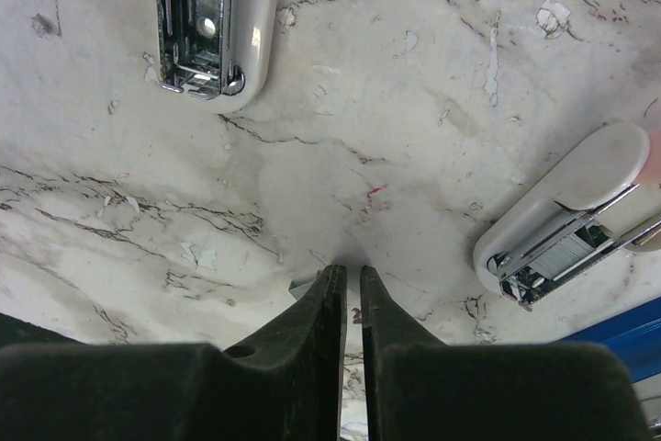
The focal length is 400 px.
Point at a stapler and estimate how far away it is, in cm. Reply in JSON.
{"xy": [641, 186], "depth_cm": 9.9}
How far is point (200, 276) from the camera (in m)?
0.16
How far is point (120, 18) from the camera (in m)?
0.11
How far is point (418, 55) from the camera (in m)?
0.10
